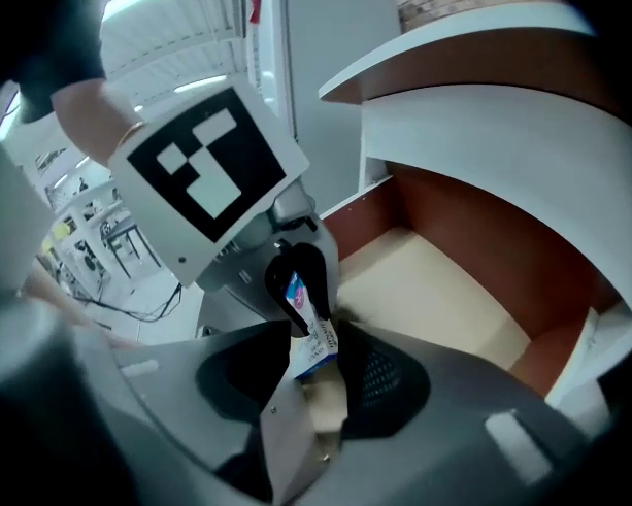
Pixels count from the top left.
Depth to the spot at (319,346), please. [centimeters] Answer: 15.7 cm
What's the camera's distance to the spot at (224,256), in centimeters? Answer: 11.3 cm
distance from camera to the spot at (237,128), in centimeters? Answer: 6.8 cm
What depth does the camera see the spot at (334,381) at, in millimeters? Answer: 168 mm
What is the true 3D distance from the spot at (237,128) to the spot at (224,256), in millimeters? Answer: 91 mm
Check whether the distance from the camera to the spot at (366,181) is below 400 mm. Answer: yes
